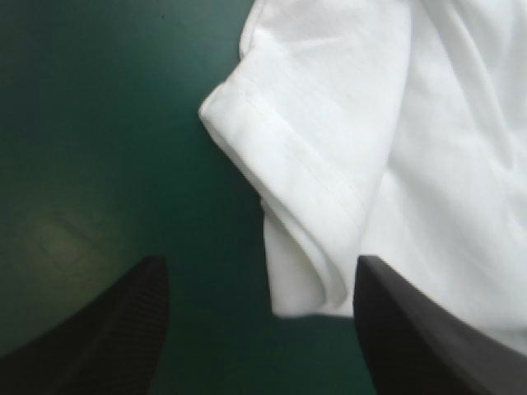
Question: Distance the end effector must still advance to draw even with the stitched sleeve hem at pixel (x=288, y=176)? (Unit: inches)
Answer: 1.8 inches.

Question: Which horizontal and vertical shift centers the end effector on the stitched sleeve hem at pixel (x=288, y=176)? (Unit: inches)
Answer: 0.4 inches to the right / 0.7 inches up.

